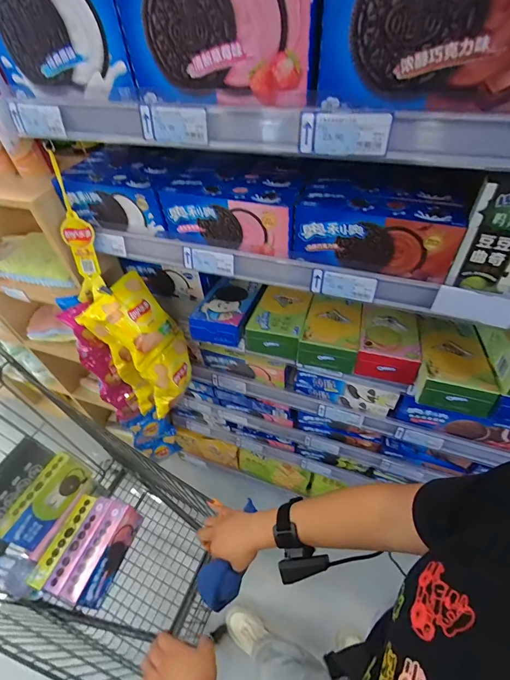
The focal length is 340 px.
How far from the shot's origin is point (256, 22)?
1.088ft

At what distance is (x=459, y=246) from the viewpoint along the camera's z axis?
41.3 cm

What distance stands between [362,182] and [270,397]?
1.737ft

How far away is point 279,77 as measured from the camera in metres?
0.35

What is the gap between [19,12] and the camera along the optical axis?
1.333 ft

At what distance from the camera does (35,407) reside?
2.980 feet

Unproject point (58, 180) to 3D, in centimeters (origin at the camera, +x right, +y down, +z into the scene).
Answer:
(-32.6, -26.4, 55.9)

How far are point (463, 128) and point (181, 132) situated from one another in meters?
0.31

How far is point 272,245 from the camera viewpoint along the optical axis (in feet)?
1.68

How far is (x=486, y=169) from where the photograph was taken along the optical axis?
328 mm

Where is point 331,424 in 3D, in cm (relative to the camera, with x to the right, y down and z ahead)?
(19.5, 21.8, 86.6)

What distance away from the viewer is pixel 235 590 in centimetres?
54.7

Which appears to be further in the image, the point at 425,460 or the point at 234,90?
the point at 425,460

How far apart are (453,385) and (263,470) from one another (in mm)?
861

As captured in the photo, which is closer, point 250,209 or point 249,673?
point 250,209

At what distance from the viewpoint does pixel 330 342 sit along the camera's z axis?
1.868 feet

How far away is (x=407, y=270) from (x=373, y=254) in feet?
0.16

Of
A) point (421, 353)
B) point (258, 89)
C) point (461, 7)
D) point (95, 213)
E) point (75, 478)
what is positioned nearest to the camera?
point (461, 7)

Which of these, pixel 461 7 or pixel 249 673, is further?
pixel 249 673

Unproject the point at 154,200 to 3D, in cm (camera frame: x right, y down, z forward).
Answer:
(-15.9, -22.2, 53.7)

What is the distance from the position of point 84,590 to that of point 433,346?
35.89 inches

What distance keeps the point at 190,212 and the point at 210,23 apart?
0.738 feet

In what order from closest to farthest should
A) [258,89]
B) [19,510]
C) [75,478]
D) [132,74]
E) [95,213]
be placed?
[258,89]
[132,74]
[95,213]
[19,510]
[75,478]
